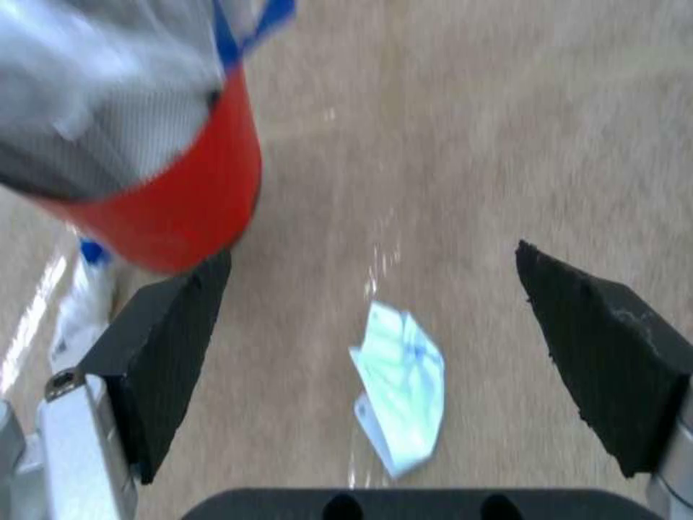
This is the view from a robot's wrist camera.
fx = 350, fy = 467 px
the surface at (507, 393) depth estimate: 32.4 centimeters.
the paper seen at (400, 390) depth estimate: 32.5 centimeters.
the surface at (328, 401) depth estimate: 36.6 centimeters.
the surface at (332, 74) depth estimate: 57.9 centimeters.
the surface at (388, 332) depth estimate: 36.2 centimeters.
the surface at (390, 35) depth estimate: 57.6 centimeters.
